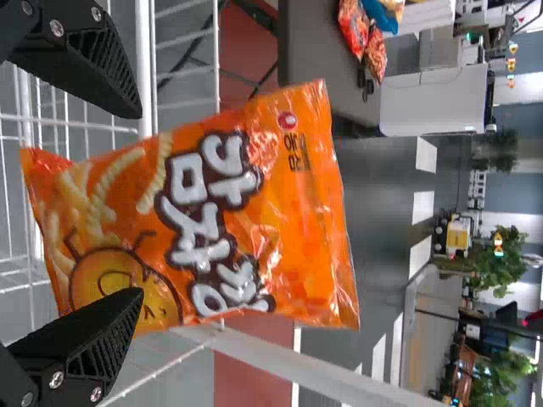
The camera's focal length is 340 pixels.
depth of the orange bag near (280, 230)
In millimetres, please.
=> 215 millimeters
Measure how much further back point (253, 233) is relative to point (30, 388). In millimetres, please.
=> 125 millimeters
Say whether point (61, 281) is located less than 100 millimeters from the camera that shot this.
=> no
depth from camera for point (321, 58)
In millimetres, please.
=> 1002 millimeters
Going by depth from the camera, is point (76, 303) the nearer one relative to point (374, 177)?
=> yes
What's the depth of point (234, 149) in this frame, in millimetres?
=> 216 millimeters
